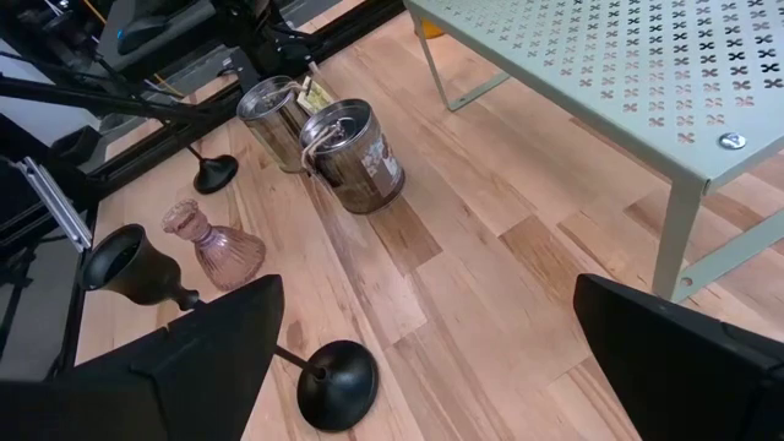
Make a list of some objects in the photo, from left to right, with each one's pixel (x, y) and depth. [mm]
black metal goblet: [125, 262]; 171 mm
black candlestick holder: [213, 174]; 544 mm
pink glass vase: [230, 259]; 410 mm
black candlestick holder: [338, 385]; 295 mm

